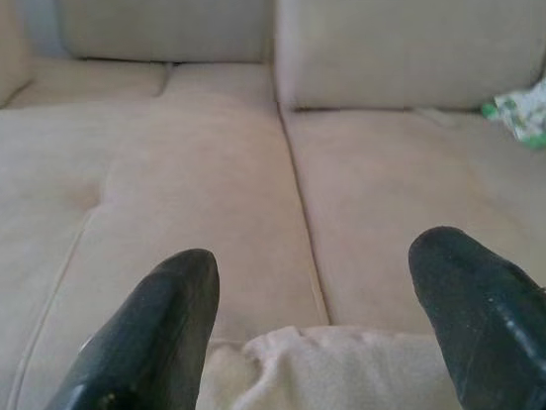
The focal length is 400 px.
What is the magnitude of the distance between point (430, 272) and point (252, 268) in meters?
0.379

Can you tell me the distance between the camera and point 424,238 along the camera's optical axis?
0.328 feet

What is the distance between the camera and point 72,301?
1.319ft

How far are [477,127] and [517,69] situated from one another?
176 millimetres

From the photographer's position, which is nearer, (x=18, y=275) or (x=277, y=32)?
(x=18, y=275)

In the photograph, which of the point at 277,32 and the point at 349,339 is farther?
the point at 277,32

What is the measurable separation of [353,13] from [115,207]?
0.625m

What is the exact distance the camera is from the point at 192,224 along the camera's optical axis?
1.691 ft

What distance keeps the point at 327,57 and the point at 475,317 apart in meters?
0.837

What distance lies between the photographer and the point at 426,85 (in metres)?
0.861

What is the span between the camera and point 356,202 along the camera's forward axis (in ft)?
1.989

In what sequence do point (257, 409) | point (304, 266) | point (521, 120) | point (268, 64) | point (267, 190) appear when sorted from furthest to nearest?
point (268, 64) → point (521, 120) → point (267, 190) → point (304, 266) → point (257, 409)

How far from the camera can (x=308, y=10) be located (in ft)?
2.694

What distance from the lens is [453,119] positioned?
0.843 m

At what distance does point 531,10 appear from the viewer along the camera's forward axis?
33.07 inches

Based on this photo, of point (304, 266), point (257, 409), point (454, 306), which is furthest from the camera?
point (304, 266)

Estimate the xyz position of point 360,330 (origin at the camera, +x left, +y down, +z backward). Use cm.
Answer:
(-5.9, 8.5, -26.5)

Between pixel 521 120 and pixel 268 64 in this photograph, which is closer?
pixel 521 120

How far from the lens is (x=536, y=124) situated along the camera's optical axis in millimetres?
820

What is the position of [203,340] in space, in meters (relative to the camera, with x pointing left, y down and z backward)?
(0.015, 0.029, -0.084)

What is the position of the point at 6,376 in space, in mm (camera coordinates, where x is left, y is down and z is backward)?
(230, 148, -336)

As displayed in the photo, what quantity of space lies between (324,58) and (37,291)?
2.244 ft

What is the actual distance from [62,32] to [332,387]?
3.667ft
